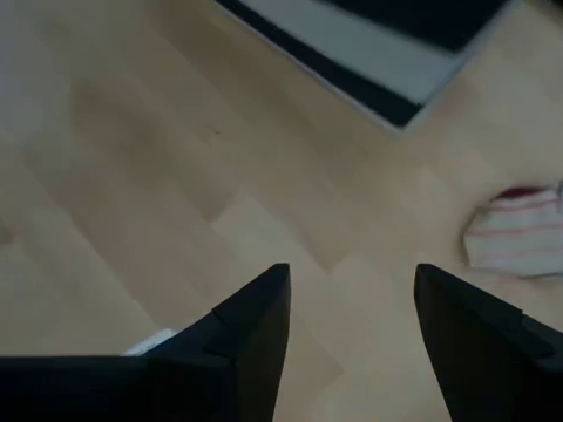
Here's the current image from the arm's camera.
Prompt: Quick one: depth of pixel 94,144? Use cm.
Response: 36.4 centimetres from the camera.

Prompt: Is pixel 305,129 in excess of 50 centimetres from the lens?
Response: no

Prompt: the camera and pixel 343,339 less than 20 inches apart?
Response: yes

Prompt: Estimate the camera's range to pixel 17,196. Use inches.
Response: 14.2 inches from the camera.

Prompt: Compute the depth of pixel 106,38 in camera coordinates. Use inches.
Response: Approximately 15.2 inches.

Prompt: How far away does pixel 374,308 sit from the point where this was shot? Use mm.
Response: Pixel 374,308 sits about 310 millimetres away.

